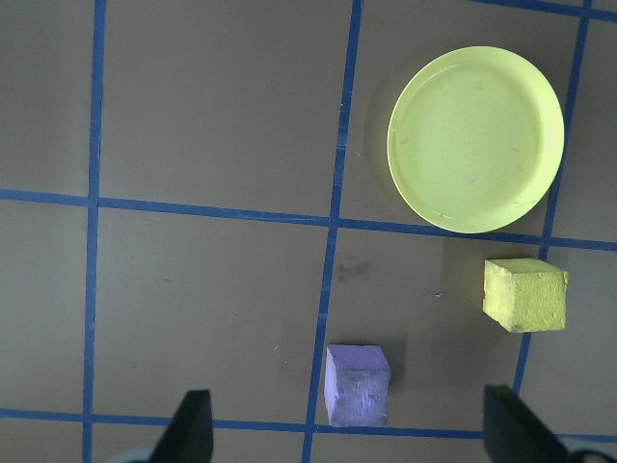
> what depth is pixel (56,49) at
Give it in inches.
About 16.4 inches.
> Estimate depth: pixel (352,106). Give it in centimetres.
About 44.9 centimetres.
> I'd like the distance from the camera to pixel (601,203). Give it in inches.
About 19.3 inches.
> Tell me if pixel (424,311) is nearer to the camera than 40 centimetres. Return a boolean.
False
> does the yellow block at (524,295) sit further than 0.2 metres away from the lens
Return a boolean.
True
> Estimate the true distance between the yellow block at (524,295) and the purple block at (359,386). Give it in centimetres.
About 18.5 centimetres.
